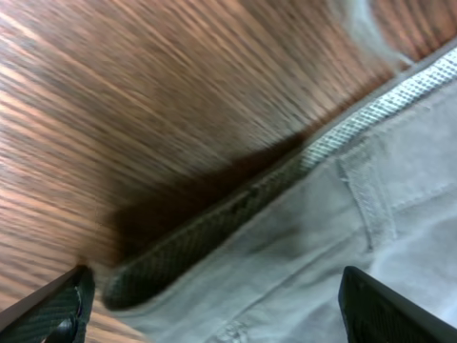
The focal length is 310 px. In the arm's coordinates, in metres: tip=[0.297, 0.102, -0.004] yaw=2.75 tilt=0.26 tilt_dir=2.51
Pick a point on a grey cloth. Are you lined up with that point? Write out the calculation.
Grey cloth: pixel (402, 210)
Spot straight below the gripper: (207, 255)
Error right in the image ≈ 0.085 m
Error up in the image ≈ -0.001 m
Image right, in the arm's axes = (cos(yaw), sin(yaw)) = (cos(2.75), sin(2.75)) = (-0.924, 0.382)
Image up, in the arm's axes = (-sin(yaw), cos(yaw)) = (-0.382, -0.924)
Move = error right * image right + error up * image up = 0.085 * (-0.924, 0.382) + (-0.001) * (-0.382, -0.924) = (-0.078, 0.033) m
Target = tip + move = (0.297, 0.102) + (-0.078, 0.033) = (0.219, 0.135) m
Length of the move = sqrt((-0.078)^2 + 0.033^2) = 0.085 m
Lined up (within 0.02 m)? 0.085 >= 0.02, so no
